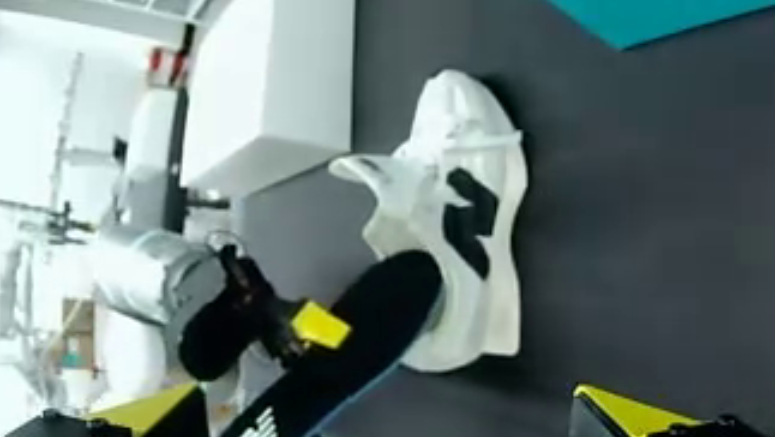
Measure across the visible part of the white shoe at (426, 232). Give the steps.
Real size ≈ 14.4 cm
Endpoints: (374, 253), (522, 196)
Size in pixels = √((522 - 374)² + (253 - 196)²) = 159 px
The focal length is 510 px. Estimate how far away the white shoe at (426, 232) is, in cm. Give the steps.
Distance = focal length × real size / size in pixels = 510 × 14.4 / 159 = 46.2 cm
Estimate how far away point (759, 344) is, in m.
0.28
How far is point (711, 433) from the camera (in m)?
0.07
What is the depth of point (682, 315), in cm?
32.6
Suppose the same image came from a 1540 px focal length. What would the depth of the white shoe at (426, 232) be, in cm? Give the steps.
Distance = focal length × real size / size in pixels = 1540 × 14.4 / 159 = 139.5 cm
